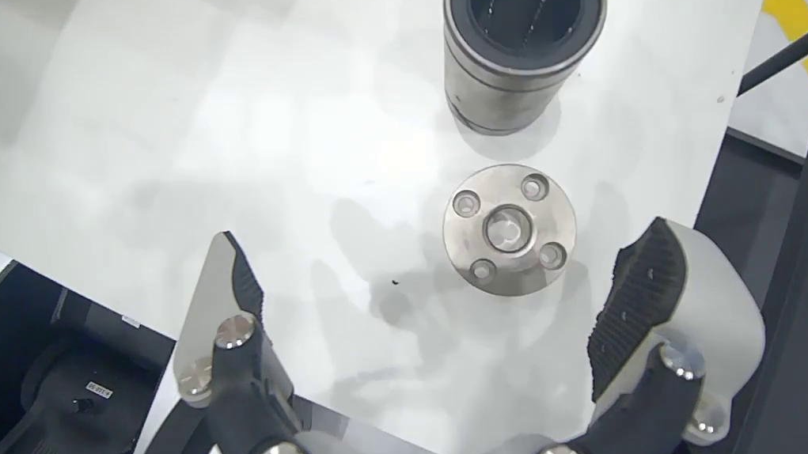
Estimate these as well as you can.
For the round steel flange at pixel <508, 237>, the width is 2.4in.
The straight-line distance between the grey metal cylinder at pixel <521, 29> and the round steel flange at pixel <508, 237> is 3.5in.
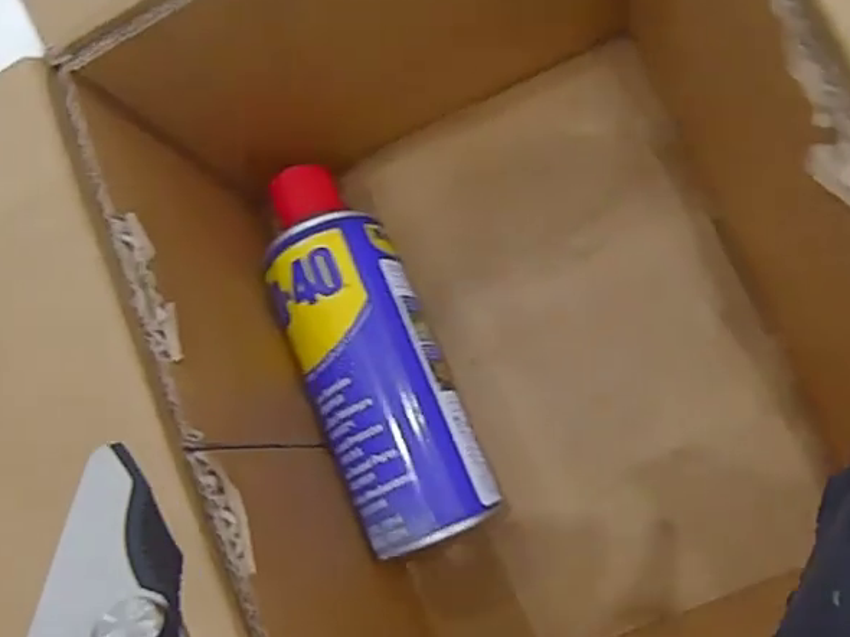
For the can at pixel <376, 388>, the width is 2.5in.
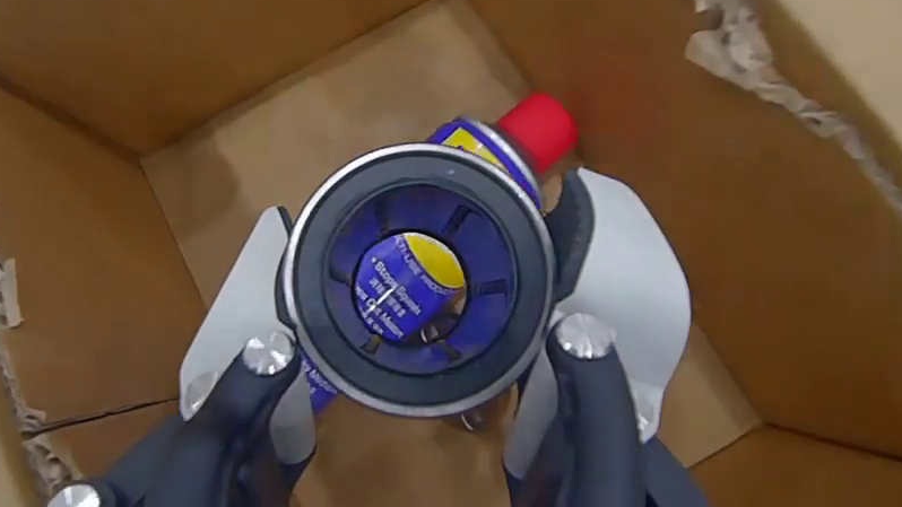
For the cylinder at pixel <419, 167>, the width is 1.9in.
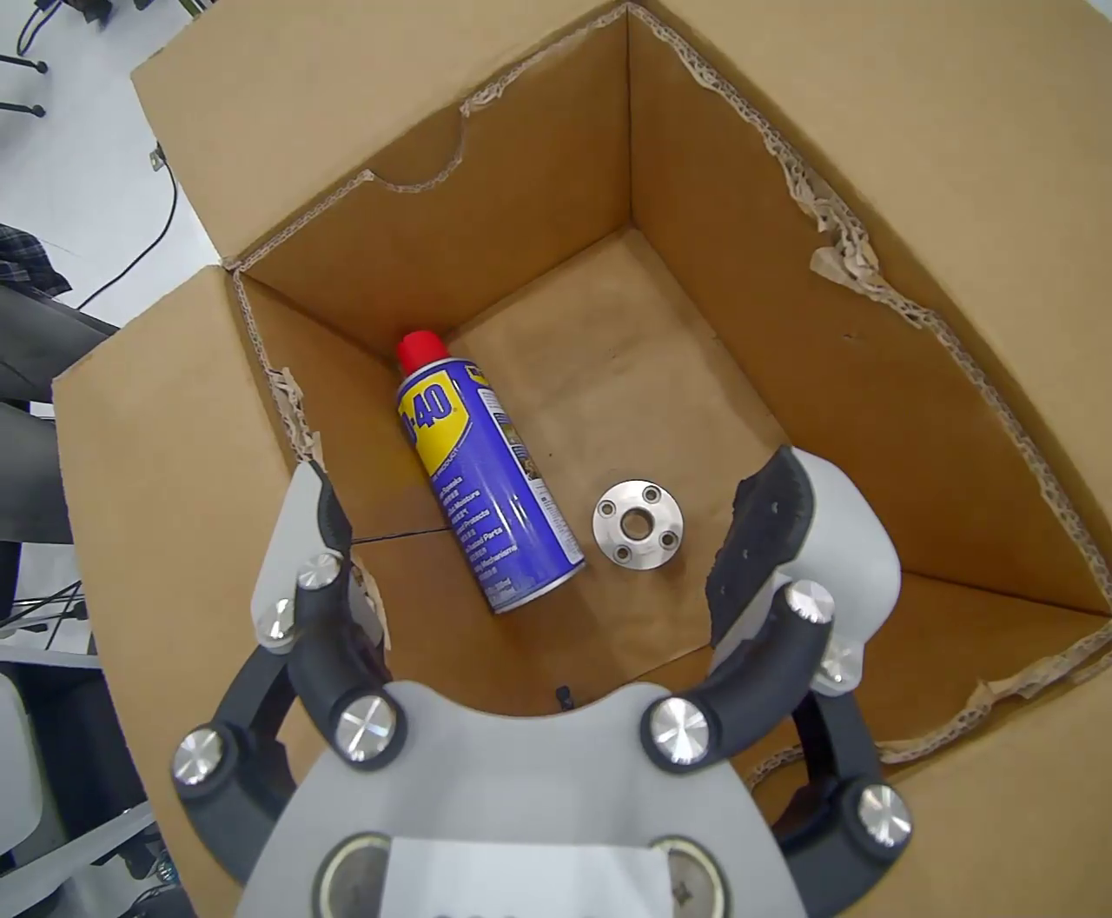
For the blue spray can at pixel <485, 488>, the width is 2.4in.
